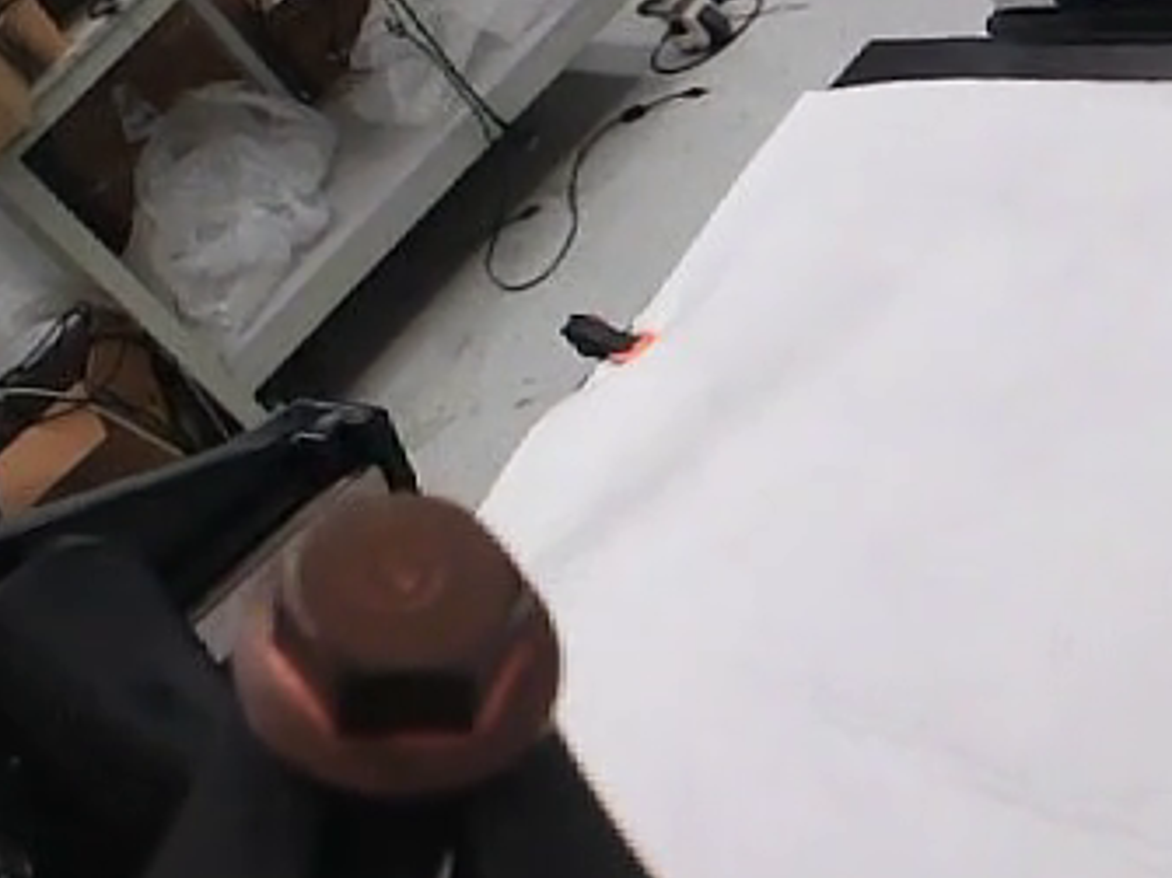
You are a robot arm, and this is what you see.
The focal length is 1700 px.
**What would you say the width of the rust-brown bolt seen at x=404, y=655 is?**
1.8 cm

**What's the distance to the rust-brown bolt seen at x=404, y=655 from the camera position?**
Somewhere near 9.9 cm.

